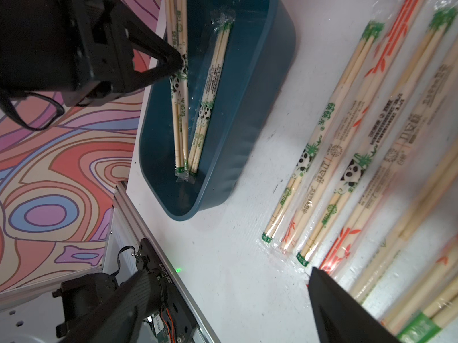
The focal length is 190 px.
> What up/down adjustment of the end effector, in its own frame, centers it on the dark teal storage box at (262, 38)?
up 10.8 centimetres
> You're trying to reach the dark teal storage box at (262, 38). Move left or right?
right
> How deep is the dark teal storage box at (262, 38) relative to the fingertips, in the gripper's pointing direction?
about 11.7 centimetres
